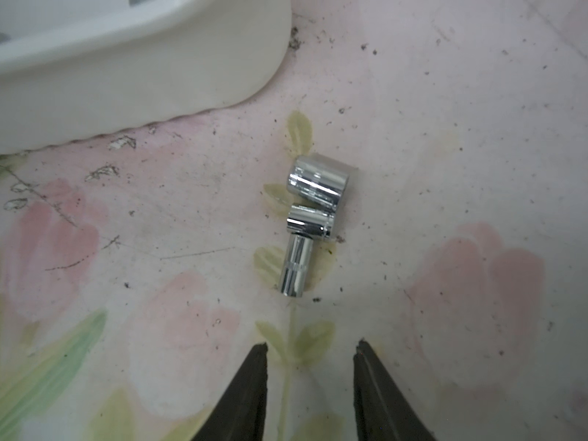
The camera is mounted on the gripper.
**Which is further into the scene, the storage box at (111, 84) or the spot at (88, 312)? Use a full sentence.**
Given the storage box at (111, 84) and the spot at (88, 312), the farther one from the lens is the spot at (88, 312).

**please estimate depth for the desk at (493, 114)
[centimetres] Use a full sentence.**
The distance from the camera to the desk at (493, 114) is 11.2 cm.

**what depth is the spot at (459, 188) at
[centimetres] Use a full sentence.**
Looking through the camera, the spot at (459, 188) is about 11.1 cm away.

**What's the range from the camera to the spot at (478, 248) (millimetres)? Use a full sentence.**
The spot at (478, 248) has a depth from the camera of 107 mm.

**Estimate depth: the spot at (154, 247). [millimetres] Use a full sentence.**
From the lens, the spot at (154, 247) is about 135 mm away.

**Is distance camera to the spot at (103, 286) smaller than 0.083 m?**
Nope.

